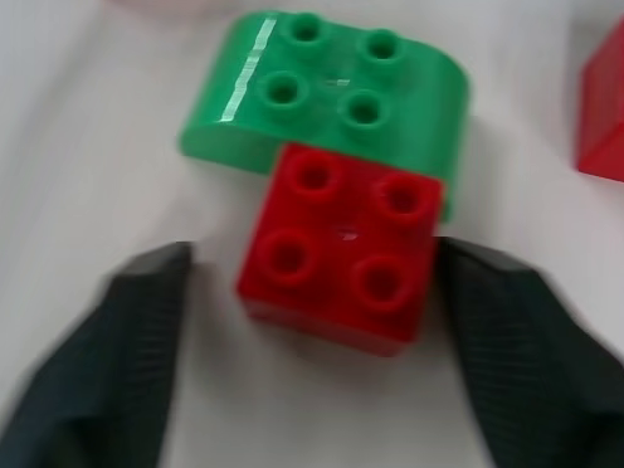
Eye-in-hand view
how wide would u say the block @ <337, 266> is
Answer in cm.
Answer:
about 3.1 cm
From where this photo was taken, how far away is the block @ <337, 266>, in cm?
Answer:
about 8.7 cm
